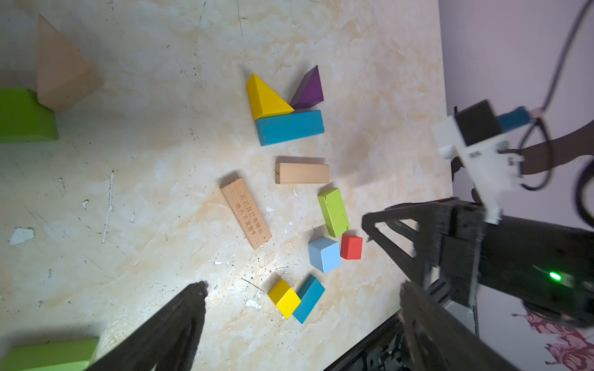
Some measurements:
The yellow cube seen at [283, 296] is located 0.167 metres from the end effector's fingertips.
